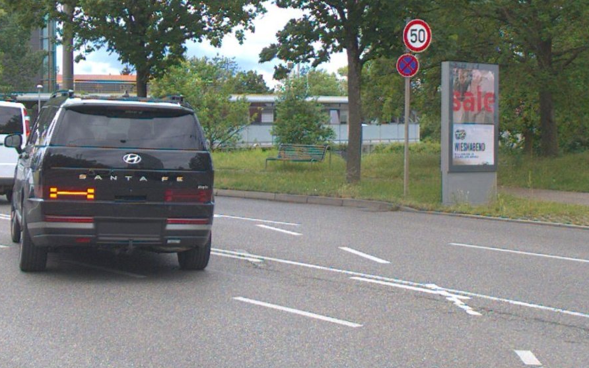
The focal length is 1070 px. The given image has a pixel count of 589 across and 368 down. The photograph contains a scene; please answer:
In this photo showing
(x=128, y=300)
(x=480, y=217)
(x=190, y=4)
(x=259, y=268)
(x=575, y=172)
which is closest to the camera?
(x=128, y=300)

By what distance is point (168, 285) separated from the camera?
32.5 ft

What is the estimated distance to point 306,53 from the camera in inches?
951

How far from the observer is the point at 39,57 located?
2635 inches

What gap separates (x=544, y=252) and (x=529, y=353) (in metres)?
6.36

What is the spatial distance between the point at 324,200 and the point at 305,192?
934 millimetres

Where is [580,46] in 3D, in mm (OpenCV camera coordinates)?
(7401, -3430, 28118)

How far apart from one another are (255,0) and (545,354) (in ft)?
64.8

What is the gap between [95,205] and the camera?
928 cm

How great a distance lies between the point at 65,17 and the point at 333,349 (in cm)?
2283

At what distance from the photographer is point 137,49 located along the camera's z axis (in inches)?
1072

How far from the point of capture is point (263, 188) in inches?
913

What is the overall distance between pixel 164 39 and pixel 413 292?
1870cm

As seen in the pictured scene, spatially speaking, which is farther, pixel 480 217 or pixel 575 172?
pixel 575 172

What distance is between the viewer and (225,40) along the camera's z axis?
104ft

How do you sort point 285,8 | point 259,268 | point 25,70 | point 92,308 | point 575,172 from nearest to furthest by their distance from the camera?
point 92,308 < point 259,268 < point 285,8 < point 575,172 < point 25,70

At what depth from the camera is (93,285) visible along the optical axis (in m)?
9.79

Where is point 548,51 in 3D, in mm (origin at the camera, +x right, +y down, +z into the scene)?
(6943, -3490, 29587)

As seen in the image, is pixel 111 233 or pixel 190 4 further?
pixel 190 4

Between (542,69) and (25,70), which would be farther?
(25,70)

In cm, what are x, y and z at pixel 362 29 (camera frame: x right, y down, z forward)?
(144, -311, 2248)

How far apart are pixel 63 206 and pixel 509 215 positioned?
10631 millimetres

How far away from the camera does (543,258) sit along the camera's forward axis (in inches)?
503
